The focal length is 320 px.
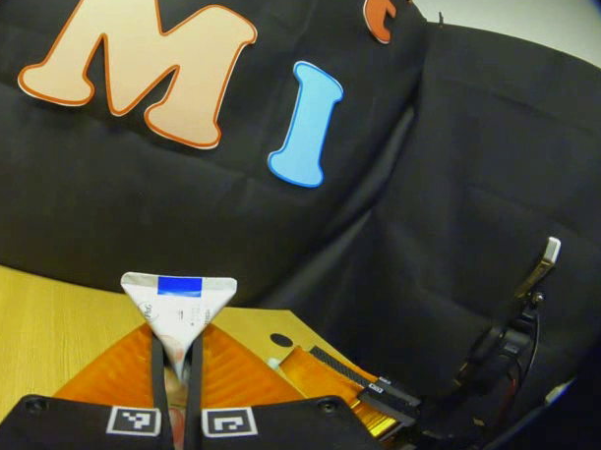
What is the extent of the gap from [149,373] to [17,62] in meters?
0.453

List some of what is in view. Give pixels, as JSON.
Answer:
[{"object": "blue band", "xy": [180, 287]}]

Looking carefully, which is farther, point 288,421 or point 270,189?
point 270,189

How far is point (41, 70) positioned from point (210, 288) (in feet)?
1.354

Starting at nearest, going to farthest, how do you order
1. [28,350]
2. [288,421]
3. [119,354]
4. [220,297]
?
[288,421], [119,354], [220,297], [28,350]

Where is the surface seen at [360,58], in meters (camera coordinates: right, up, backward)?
(0.179, 0.430, -0.656)

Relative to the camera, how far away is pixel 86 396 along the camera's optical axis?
0.065 meters

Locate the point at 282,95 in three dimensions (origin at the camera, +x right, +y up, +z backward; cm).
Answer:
(-2.0, 27.5, -55.7)

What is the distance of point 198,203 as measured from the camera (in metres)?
0.512

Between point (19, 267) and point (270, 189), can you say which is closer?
point (19, 267)

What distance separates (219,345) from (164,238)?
16.86 inches

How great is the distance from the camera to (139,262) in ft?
1.583

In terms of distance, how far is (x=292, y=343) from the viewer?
62.1 centimetres

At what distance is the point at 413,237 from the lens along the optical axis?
809mm

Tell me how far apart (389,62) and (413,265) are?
1.948 ft

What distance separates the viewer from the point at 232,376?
0.317ft

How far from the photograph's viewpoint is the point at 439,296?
754mm

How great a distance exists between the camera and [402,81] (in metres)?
0.790
